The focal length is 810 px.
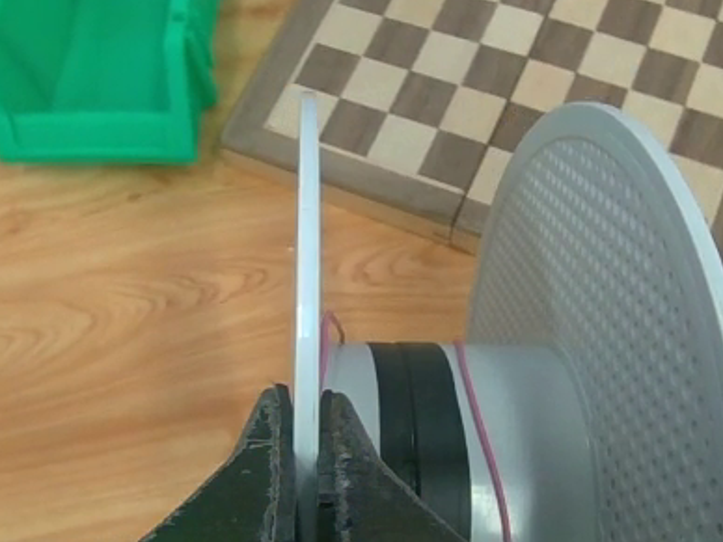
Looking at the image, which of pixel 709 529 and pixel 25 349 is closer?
pixel 709 529

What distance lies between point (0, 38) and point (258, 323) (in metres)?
0.216

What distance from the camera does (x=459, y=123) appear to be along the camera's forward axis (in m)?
0.452

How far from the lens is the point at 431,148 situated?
0.447 m

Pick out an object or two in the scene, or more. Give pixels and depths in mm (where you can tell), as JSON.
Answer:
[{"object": "white spool", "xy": [556, 421], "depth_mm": 175}, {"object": "thin pink cable", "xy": [477, 421]}]

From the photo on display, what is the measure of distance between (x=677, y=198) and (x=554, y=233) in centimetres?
5.4

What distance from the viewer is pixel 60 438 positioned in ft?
1.380

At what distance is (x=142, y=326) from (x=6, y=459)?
10.1 cm

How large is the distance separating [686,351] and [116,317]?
0.367 m

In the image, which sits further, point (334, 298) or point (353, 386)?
point (334, 298)

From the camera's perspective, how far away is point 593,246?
0.172m

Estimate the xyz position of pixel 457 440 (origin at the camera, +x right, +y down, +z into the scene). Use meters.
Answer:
(0.020, 0.036, 0.169)

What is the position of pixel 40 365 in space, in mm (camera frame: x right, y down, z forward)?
(-180, 53, 438)

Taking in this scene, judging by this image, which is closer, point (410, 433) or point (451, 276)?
point (410, 433)

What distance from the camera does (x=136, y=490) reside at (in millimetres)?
406

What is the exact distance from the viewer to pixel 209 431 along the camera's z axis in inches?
16.40

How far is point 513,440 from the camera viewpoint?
0.561 ft

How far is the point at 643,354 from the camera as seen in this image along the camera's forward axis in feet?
0.491
